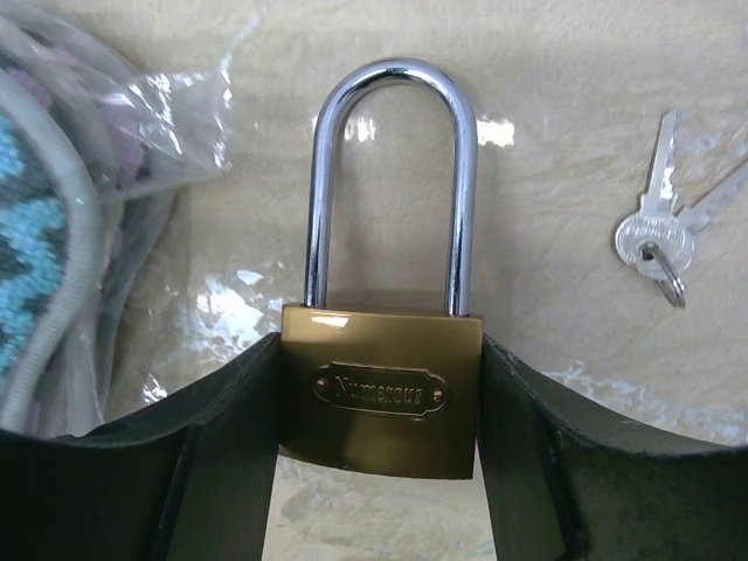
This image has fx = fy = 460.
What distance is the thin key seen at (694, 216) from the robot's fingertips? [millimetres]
103
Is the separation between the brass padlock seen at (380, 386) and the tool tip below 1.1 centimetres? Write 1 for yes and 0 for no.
0
